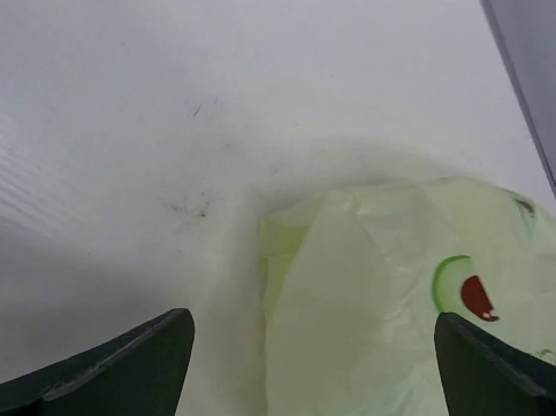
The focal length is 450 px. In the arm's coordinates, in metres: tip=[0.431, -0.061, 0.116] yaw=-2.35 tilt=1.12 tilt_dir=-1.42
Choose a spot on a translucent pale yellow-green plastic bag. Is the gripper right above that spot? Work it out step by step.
Translucent pale yellow-green plastic bag: at (366, 261)
Where the gripper would land: (177, 296)
Offset right in the picture ≈ 0.047 m
Offset up in the picture ≈ 0.016 m
Picture right, in the arm's axes = (cos(yaw), sin(yaw)) = (cos(-2.35), sin(-2.35)) = (-0.703, -0.711)
Picture up, in the arm's axes = (-sin(yaw), cos(yaw)) = (0.711, -0.703)
Move = offset right × picture right + offset up × picture up = 0.047 × (-0.703, -0.711) + 0.016 × (0.711, -0.703) = (-0.022, -0.045) m
New position = tip + move = (0.431, -0.061) + (-0.022, -0.045) = (0.409, -0.106) m
Length of the move = √((-0.022)² + (-0.045)²) = 0.050 m
Lined up (within 0.02 m)? 0.050 ≥ 0.02, so no
